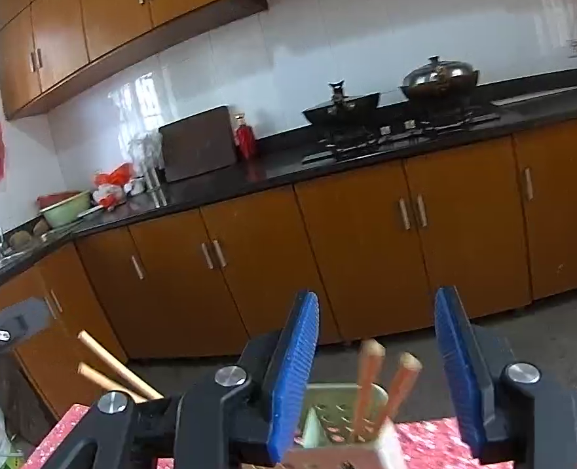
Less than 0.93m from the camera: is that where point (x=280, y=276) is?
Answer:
no
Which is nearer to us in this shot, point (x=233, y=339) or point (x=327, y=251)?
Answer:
point (x=327, y=251)
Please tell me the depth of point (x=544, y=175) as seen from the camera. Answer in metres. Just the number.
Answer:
1.16
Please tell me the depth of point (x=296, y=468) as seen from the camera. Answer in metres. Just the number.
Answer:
0.27
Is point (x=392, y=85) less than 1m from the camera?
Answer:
no
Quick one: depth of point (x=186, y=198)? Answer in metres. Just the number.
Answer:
1.58
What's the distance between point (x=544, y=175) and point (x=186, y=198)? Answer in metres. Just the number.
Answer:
1.34
